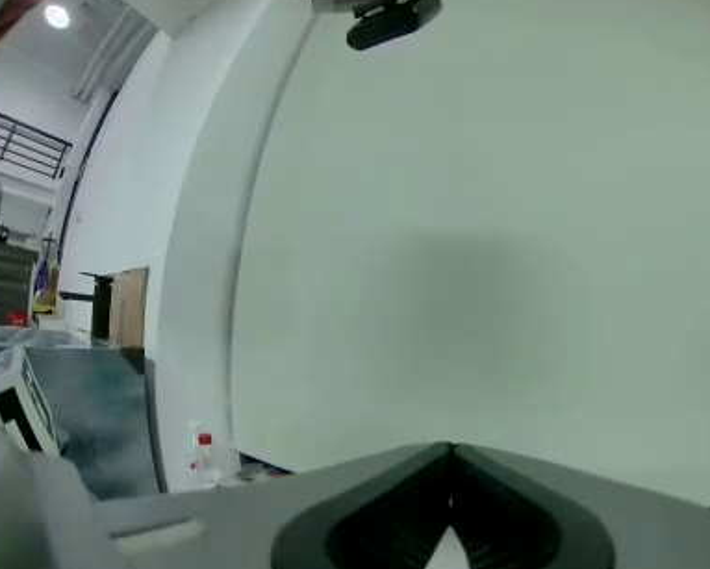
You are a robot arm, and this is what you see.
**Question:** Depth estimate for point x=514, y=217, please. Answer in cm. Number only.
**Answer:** 46.8

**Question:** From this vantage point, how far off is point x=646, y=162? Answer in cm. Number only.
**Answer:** 33.7

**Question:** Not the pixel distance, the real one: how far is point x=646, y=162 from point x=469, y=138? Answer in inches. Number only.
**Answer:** 15.0

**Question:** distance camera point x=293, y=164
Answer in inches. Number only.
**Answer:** 31.8

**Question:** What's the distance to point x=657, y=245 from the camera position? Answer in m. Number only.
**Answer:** 0.312

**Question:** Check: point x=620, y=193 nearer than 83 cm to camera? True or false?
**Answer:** True

